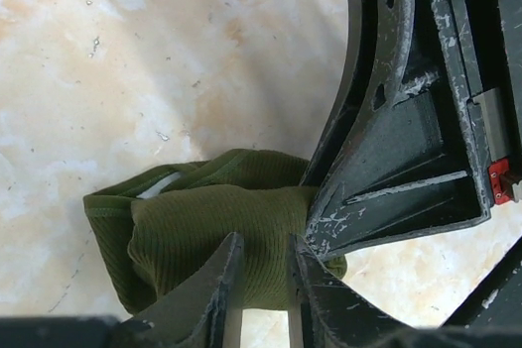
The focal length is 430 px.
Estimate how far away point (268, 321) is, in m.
0.21
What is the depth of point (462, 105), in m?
0.14
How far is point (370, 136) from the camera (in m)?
0.15
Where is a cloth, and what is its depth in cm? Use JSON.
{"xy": [229, 194], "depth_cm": 17.0}
